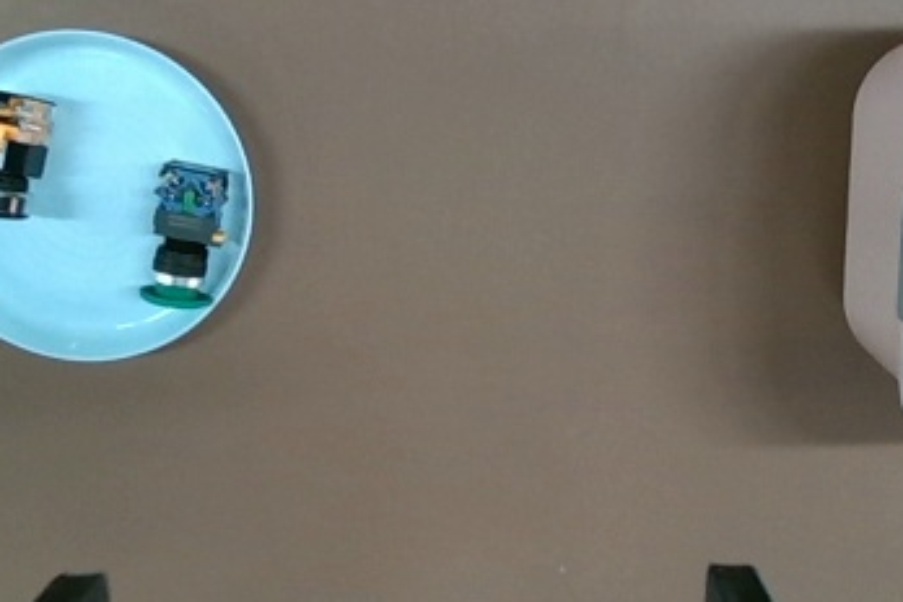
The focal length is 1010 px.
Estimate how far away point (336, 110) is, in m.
0.570
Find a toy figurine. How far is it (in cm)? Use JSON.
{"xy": [11, 120], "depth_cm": 52.2}
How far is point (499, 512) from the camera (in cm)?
62.1
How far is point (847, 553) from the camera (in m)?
0.645
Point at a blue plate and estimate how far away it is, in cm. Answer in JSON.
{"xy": [50, 281], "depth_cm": 57.2}
